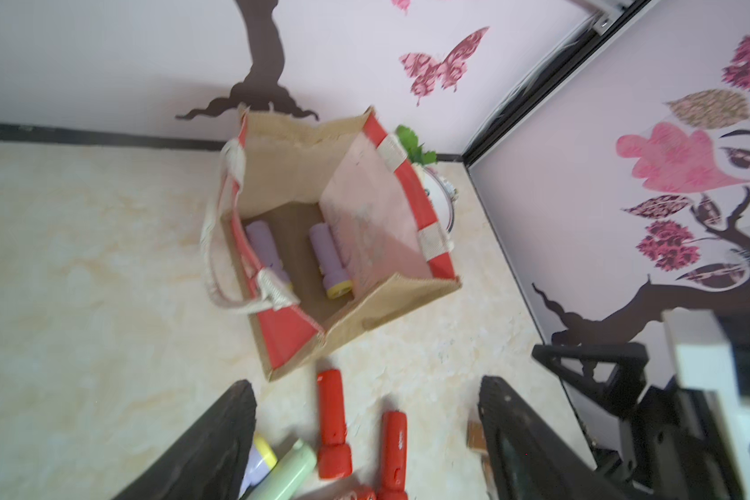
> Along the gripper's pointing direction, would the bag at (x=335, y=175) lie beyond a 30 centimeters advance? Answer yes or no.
yes
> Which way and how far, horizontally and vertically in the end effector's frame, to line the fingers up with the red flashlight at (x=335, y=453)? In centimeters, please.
Move the gripper 3.7 centimeters left and 33.0 centimeters down.
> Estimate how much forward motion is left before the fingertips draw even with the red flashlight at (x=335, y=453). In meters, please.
About 0.162 meters.
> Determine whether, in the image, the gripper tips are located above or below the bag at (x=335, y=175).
In the image, the gripper tips are below the bag at (x=335, y=175).
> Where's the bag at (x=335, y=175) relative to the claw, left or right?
The bag at (x=335, y=175)? left.
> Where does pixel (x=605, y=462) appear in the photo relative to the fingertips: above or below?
In the photo, pixel (x=605, y=462) is below the fingertips.
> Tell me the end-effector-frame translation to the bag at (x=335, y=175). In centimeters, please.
In the end effector's own frame, reaching the bag at (x=335, y=175) takes a move of 4.7 centimeters left, 5.9 centimeters down and 42.3 centimeters forward.
